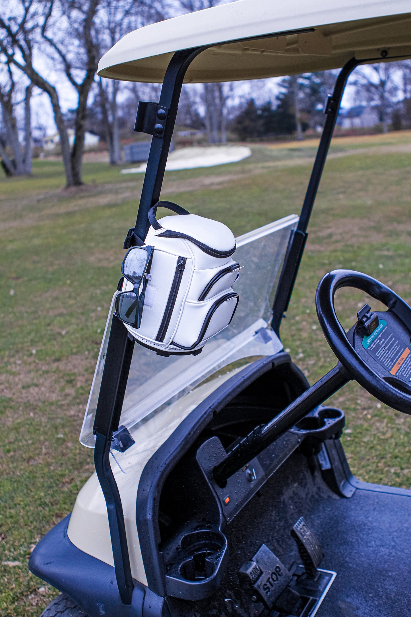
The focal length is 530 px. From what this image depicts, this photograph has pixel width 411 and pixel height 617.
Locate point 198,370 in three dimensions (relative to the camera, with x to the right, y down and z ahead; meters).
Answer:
(-0.02, 0.19, 1.60)

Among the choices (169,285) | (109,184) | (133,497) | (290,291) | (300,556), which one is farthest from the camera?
(109,184)

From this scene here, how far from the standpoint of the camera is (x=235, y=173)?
1623cm

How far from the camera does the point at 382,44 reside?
1536 mm

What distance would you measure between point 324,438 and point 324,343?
2.69 meters

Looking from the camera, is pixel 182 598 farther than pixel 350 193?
No

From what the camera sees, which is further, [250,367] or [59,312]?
[59,312]

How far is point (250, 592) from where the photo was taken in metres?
1.43

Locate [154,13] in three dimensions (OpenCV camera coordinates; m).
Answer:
(-1.65, -9.53, 17.08)

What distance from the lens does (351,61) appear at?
170 centimetres

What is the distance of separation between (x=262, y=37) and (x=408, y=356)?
2.91 ft

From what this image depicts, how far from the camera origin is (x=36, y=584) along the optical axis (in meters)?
2.16

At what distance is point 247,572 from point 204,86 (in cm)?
2992

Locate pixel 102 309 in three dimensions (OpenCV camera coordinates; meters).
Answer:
(-1.14, 0.01, 5.84)

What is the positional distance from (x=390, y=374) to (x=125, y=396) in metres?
0.68

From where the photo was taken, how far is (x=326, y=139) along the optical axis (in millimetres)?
1954

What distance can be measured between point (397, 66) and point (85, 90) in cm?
1887

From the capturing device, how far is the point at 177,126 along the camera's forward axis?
33125 mm

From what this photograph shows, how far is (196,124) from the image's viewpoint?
123 feet

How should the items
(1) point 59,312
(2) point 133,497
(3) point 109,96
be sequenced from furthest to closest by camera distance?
1. (3) point 109,96
2. (1) point 59,312
3. (2) point 133,497

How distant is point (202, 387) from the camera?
1678 mm

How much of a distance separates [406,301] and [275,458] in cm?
400

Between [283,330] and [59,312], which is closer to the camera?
[283,330]
